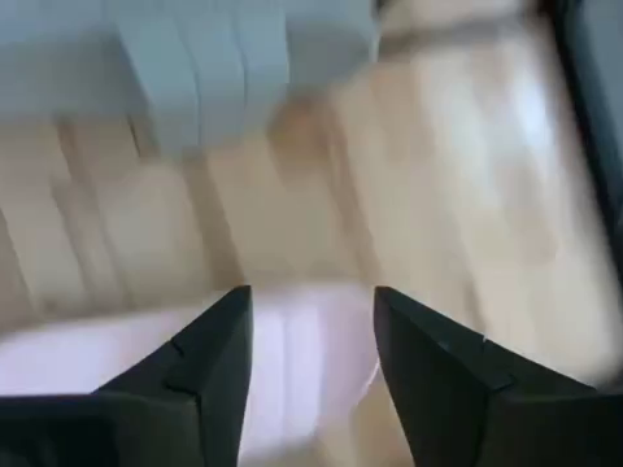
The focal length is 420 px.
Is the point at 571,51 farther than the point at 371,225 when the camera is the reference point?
Yes

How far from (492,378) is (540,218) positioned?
1.149ft

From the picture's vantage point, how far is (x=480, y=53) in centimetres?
35.5

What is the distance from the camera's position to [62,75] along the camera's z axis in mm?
208

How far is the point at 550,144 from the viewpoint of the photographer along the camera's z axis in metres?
0.374

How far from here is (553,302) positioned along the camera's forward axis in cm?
37.7

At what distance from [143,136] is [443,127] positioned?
228 millimetres

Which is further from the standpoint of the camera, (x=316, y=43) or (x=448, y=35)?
(x=448, y=35)

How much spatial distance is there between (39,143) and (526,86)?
0.376 metres

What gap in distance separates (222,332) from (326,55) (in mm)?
194

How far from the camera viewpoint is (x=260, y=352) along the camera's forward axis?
295 mm

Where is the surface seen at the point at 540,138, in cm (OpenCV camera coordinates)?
(19.4, -8.1, 37.1)

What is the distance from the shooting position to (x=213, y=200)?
11.40 inches

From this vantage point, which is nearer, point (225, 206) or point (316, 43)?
point (316, 43)

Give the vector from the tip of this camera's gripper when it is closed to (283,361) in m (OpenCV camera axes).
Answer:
(-0.024, 0.073, 0.191)

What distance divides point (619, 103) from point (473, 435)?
40.1 cm

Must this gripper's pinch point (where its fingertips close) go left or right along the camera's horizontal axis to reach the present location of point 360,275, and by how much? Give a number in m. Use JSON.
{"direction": "right", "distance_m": 0.033}

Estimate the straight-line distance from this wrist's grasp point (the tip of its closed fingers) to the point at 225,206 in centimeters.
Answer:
19.7

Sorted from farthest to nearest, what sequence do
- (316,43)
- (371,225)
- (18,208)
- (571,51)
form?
1. (571,51)
2. (371,225)
3. (18,208)
4. (316,43)

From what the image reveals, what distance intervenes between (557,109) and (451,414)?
1.253 ft

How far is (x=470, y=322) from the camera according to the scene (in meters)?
0.353

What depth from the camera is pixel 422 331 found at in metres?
0.082

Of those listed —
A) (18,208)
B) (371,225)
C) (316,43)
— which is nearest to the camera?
(316,43)

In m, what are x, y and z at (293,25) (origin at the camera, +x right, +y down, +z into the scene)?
(-0.009, -0.097, 0.197)

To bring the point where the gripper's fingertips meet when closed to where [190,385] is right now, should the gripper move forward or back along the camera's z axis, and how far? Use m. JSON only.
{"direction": "back", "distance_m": 0.052}

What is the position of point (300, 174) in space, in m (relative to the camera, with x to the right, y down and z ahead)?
(-0.009, -0.043, 0.309)

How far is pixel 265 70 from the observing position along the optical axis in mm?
206
